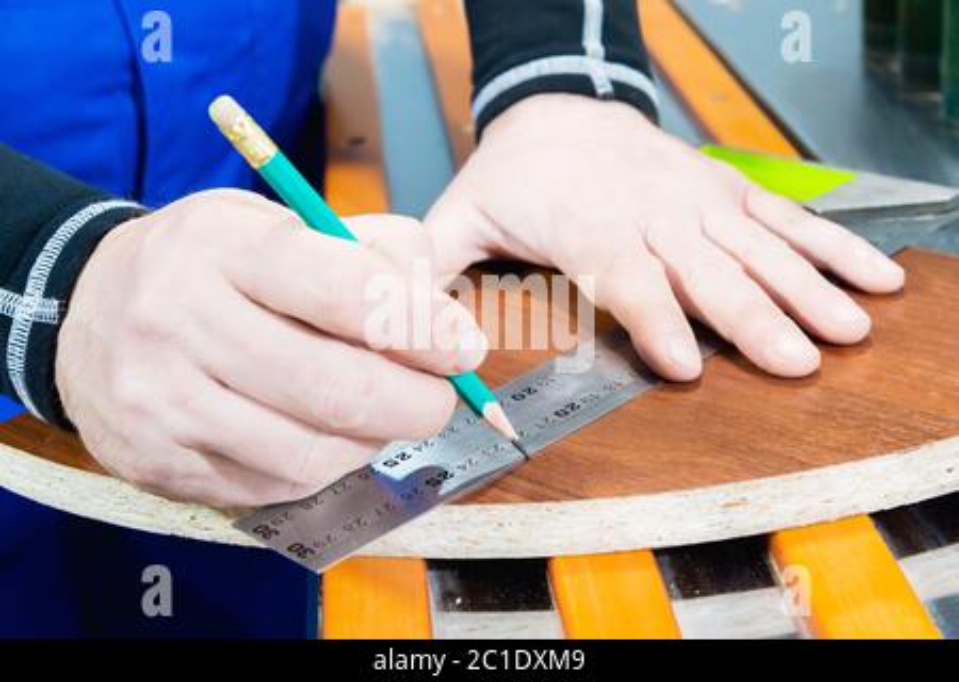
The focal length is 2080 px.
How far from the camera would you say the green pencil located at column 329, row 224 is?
56.1 cm.
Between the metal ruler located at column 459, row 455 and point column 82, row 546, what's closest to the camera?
The metal ruler located at column 459, row 455.
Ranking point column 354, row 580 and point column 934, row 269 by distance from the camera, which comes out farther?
Point column 934, row 269.
